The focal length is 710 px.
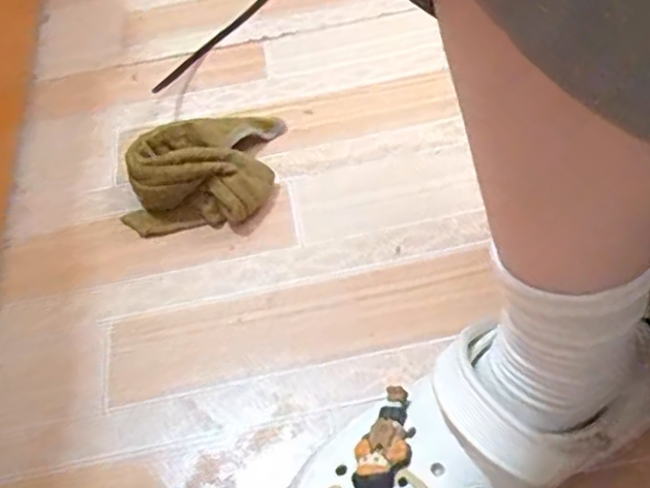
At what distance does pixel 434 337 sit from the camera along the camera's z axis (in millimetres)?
464

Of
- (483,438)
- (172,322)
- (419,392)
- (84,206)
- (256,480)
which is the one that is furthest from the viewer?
(84,206)

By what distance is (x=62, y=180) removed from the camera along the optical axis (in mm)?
604

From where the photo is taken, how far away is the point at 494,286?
0.474 m

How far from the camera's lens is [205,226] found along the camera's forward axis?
0.558 m

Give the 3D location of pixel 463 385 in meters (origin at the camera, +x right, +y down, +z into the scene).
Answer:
(0.070, 0.071, 0.356)

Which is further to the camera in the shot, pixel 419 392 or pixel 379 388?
pixel 379 388

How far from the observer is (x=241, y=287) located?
1.703 ft

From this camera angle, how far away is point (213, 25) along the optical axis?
28.86 inches

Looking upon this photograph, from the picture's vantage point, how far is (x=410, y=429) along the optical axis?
37.0 centimetres

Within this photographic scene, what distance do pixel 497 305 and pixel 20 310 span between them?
0.335m

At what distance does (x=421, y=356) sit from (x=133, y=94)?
387 mm

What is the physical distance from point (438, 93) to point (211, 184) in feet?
0.706

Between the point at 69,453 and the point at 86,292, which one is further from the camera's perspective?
the point at 86,292

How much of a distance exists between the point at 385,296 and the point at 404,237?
2.09 inches

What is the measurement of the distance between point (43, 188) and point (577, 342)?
458mm

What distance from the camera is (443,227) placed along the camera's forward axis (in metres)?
0.522

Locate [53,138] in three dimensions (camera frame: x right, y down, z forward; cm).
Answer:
(-23.6, -9.2, 63.1)

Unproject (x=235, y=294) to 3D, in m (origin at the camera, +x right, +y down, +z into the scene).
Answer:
(-0.065, 0.036, 0.517)

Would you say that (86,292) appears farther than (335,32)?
No

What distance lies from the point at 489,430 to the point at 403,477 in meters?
0.049

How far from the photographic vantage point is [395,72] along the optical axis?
0.649 metres

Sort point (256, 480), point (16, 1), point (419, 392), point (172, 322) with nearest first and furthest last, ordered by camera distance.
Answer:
point (419, 392), point (256, 480), point (172, 322), point (16, 1)
